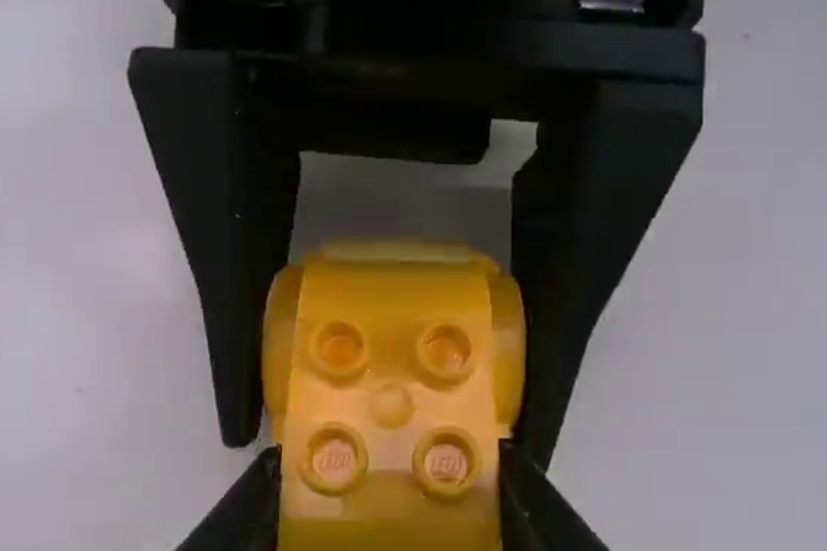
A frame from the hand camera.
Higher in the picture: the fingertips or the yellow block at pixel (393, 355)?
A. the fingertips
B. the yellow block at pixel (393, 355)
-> B
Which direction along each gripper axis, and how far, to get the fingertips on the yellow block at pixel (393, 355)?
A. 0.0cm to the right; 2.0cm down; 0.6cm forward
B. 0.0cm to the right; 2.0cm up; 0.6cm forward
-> B
